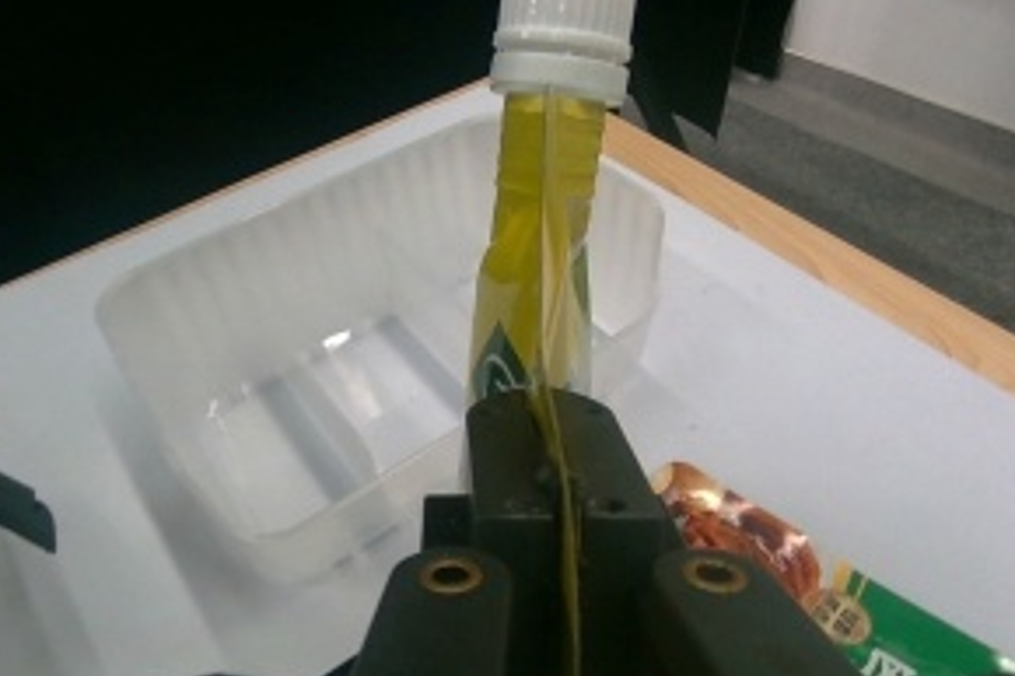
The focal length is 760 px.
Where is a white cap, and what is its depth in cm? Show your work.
Location: (565, 50)
Edges: (499, 33), (627, 48)
Apparent size = √((627 - 499)² + (48 - 33)²) = 129 px
Actual size ≈ 2.0 cm
Depth = focal length × actual size / apparent size = 760 × 2.0 / 129 = 11.8 cm
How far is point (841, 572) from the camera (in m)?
0.308
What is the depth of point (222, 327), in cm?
38.4
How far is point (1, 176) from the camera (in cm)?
115.1
